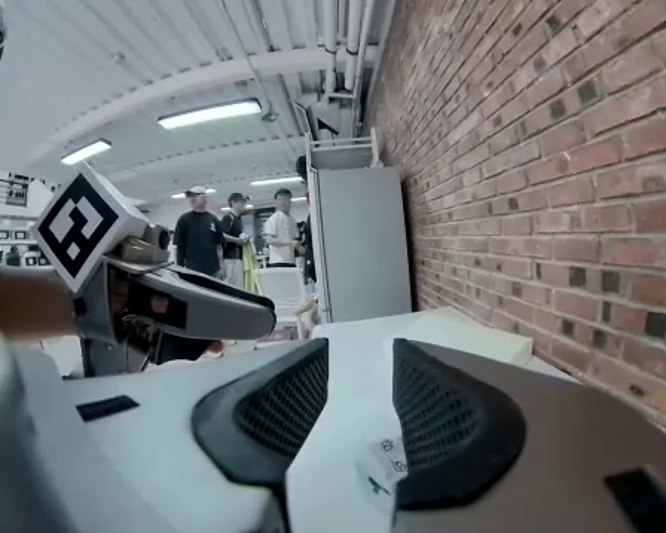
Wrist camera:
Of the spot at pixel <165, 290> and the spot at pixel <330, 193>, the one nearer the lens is the spot at pixel <165, 290>.
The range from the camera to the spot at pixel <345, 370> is sixty-one centimetres.
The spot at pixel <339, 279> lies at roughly one hundred thirty centimetres from the camera.
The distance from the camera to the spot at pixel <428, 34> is sixty centimetres.
